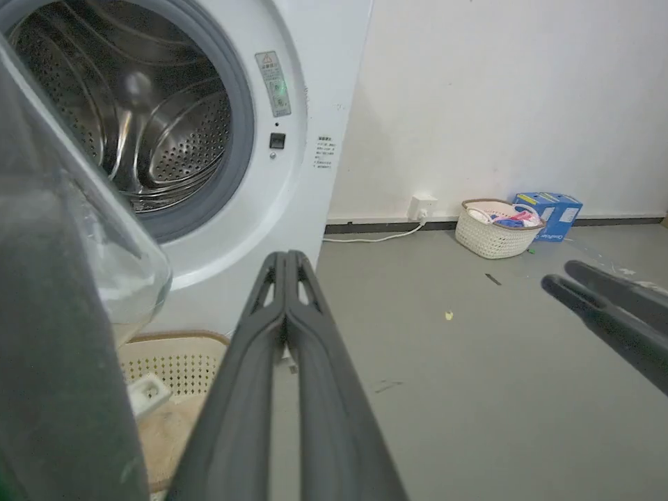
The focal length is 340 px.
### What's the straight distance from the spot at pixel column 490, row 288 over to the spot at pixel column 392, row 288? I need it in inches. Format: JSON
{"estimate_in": 13.8}

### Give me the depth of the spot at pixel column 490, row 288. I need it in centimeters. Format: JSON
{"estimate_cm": 118.1}

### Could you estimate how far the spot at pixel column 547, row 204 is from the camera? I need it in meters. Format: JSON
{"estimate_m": 1.446}

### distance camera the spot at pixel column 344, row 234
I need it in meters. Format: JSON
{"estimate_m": 1.299}

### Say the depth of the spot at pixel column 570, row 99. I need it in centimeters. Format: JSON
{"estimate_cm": 134.7}

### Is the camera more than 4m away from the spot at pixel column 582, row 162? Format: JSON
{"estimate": false}

